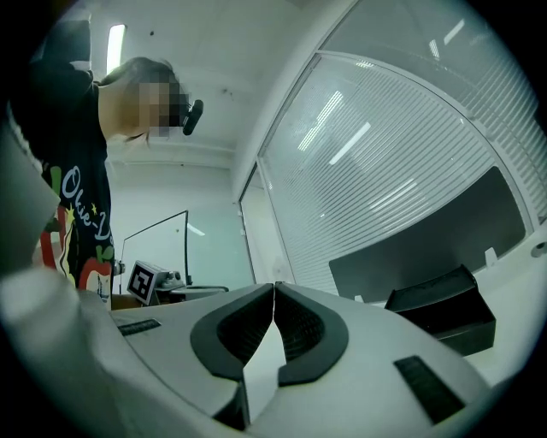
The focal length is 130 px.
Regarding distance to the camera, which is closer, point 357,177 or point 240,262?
point 357,177

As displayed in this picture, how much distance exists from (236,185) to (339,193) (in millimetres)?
1818

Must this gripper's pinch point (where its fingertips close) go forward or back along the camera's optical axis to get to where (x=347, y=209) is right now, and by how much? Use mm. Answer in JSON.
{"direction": "forward", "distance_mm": 455}

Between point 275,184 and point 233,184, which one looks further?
point 233,184

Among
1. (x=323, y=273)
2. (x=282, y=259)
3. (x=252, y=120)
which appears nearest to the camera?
(x=323, y=273)

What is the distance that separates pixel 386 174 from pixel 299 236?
0.60 meters

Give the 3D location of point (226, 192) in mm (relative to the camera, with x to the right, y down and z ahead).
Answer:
(-825, -450, 2169)

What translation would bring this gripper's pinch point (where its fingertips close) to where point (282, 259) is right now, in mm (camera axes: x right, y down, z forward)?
(82, 313, 981)

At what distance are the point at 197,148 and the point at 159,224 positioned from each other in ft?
6.35

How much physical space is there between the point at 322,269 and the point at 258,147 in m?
1.36

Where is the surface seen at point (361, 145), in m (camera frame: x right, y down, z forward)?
(0.403, -0.332, 0.476)

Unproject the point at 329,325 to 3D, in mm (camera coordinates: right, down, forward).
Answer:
(26, 50, 46)

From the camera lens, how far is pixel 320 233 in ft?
2.30

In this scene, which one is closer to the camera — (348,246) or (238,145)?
(348,246)

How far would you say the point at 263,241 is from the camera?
141.6cm

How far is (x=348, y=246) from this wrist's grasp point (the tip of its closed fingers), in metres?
0.58

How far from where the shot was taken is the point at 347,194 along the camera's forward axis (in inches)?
22.08

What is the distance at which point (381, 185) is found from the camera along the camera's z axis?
0.42 meters

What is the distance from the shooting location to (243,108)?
1.78 m

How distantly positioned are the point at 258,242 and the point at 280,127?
1257 millimetres

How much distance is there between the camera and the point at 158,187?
1795mm

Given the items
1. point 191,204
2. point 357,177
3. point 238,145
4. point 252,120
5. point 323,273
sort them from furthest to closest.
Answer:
point 238,145
point 191,204
point 252,120
point 323,273
point 357,177

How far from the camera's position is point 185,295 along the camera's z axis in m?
0.18

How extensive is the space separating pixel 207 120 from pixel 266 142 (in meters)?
1.55

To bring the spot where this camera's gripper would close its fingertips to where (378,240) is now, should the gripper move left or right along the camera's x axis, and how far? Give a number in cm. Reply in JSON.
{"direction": "right", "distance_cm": 43.0}

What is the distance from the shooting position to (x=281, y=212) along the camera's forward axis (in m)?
1.03

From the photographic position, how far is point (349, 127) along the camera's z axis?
1.686 feet
